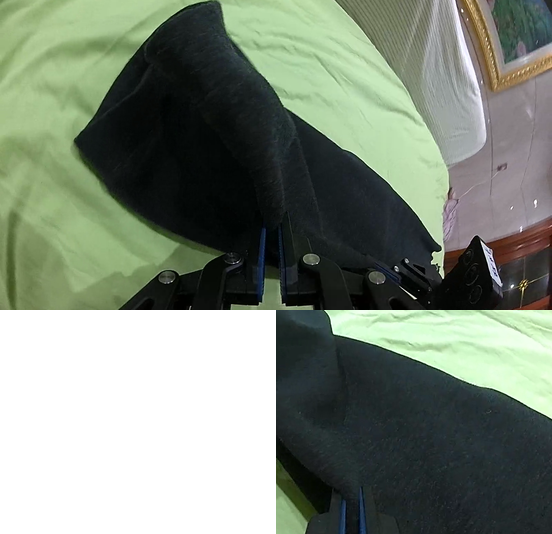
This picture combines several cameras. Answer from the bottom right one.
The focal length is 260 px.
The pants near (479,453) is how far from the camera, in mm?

147 millimetres

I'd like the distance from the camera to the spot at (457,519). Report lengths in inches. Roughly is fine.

5 inches

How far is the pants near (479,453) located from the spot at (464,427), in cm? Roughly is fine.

2 centimetres

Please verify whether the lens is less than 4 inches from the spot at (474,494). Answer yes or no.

no

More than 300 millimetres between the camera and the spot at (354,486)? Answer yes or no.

no

